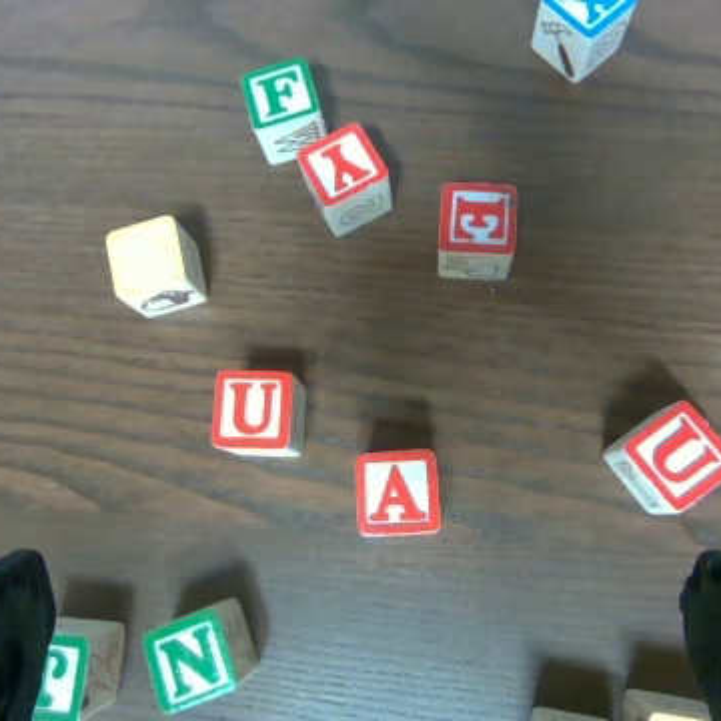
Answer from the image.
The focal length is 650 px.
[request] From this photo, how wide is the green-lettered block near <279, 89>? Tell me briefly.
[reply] 3.0 cm, roughly.
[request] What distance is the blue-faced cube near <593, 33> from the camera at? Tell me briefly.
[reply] Somewhere near 27.3 cm.
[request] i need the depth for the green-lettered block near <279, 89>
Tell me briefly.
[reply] About 28.3 cm.
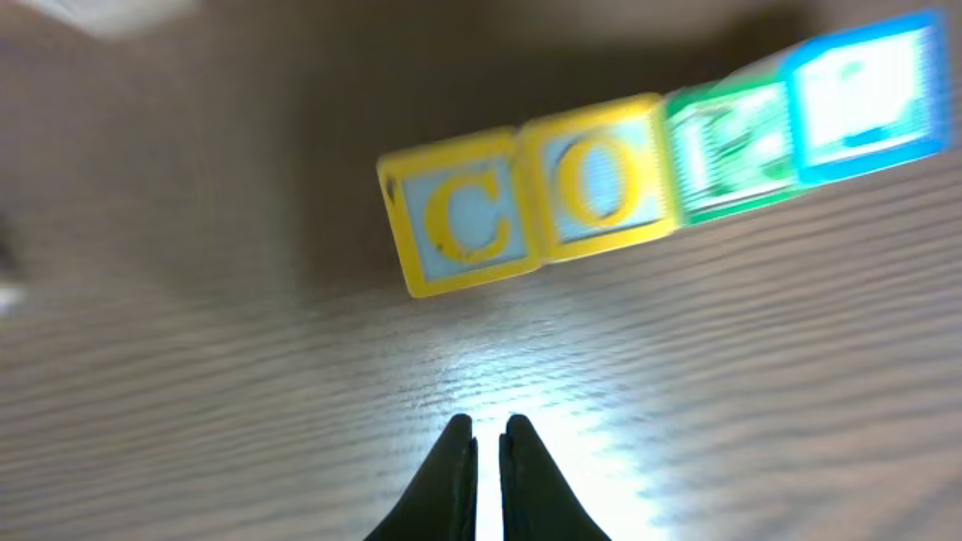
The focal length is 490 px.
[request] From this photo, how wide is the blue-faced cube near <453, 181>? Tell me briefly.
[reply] 2.8 cm, roughly.
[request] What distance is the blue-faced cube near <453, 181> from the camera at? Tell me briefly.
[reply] Somewhere near 9.8 cm.
